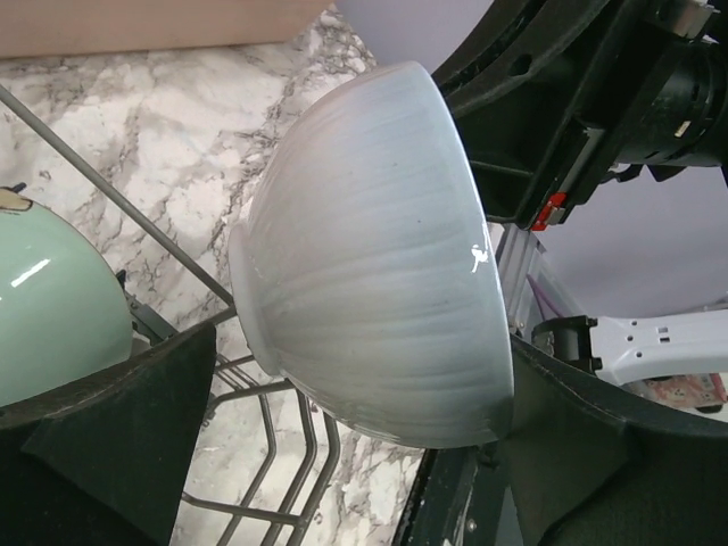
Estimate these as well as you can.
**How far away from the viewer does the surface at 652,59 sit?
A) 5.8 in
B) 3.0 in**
A

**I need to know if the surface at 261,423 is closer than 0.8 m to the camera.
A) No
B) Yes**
B

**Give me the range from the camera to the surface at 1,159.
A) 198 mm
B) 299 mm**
B

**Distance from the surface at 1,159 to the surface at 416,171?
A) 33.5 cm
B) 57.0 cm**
A

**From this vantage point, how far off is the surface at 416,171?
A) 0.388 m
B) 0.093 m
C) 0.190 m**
B

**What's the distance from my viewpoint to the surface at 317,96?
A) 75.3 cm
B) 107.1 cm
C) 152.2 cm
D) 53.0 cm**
D

